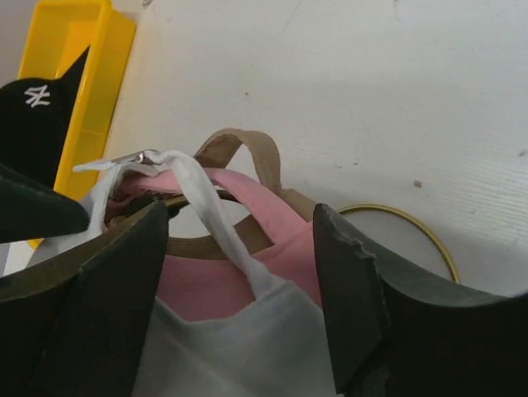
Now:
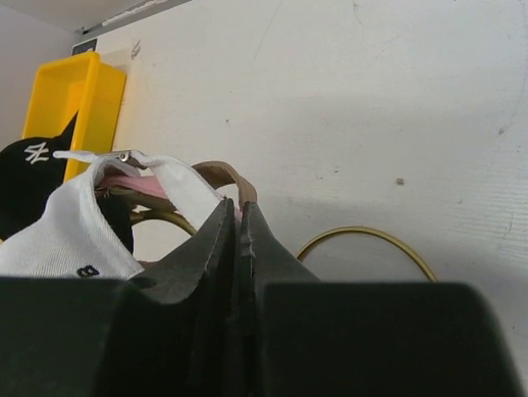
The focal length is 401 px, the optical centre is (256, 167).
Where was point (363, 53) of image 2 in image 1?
[397, 51]
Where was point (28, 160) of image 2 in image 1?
[28, 103]
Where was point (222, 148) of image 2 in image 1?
[239, 121]
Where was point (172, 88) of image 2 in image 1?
[188, 48]
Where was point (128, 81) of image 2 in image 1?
[138, 31]
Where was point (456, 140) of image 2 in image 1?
[477, 154]
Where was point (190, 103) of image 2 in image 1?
[207, 68]
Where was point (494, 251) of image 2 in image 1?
[497, 261]
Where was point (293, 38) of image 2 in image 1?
[325, 21]
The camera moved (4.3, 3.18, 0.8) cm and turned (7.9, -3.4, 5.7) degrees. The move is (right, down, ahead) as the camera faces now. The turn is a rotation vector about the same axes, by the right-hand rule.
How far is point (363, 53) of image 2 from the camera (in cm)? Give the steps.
Match in image 1: (397, 51)
Lens distortion: small
Without the rotation = (397, 51) rotated by (-7.9, 3.4, -5.7) degrees = (410, 93)
Shift in x = 410 - 363 = 47 px
Pixels from centre = 410 - 256 = 154 px
Depth = (focal length × move right - pixels from centre × move ahead) / shift = (401 × 4.3 - 154 × 0.8) / 47 = (1724.3 - 123.2) / 47 = 1601.1 / 47 = 34.1 cm
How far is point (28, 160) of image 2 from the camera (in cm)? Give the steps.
Match in image 1: (28, 103)
Lens distortion: small
Without the rotation = (28, 103) rotated by (-7.9, 3.4, -5.7) degrees = (58, 181)
Shift in x = 58 - 28 = 30 px
Pixels from centre = 58 - 256 = -198 px
Depth = (focal length × move right - pixels from centre × move ahead) / shift = (401 × 4.3 - (-198) × 0.8) / 30 = (1724.3 - (-158.4)) / 30 = 1882.7 / 30 = 62.8 cm
